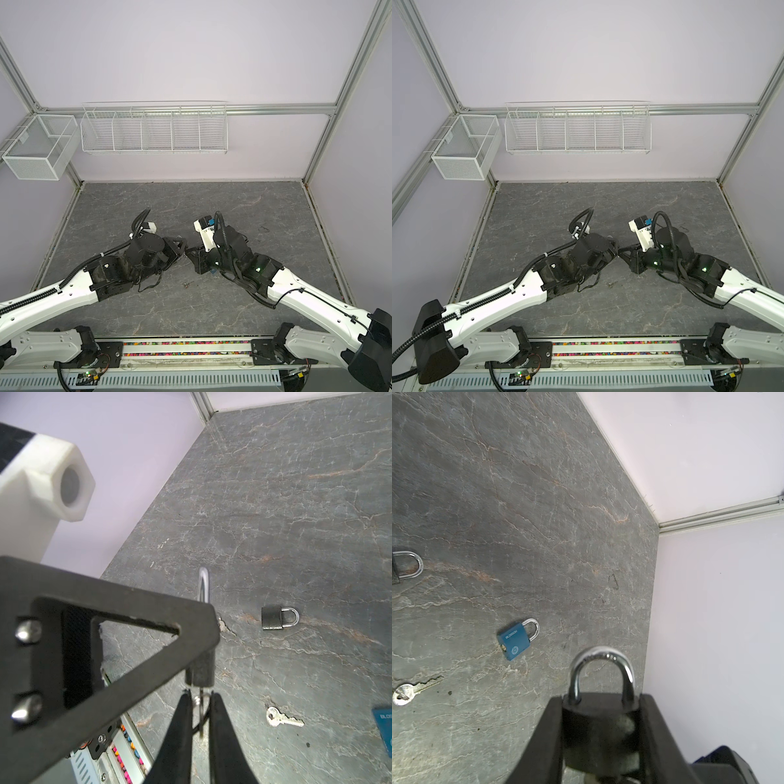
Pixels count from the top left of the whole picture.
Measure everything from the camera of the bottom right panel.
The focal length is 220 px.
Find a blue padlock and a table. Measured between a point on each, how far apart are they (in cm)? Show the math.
Blue padlock: pixel (516, 641), depth ≈ 30.4 cm
Table: pixel (482, 493), depth ≈ 29.0 cm
Difference across the image ≈ 19.0 cm
Depth difference = 30.4 − 29.0 = 1.4 cm
Total distance = √(difference across the image² + depth difference²) = √(19.0² + 1.4²) = 19.1 cm
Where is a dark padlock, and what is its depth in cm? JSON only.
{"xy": [597, 727], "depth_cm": 7.7}
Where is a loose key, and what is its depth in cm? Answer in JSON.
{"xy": [406, 692], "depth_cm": 21.8}
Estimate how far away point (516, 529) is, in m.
0.328
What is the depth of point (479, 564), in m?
0.283
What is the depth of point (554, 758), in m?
0.068
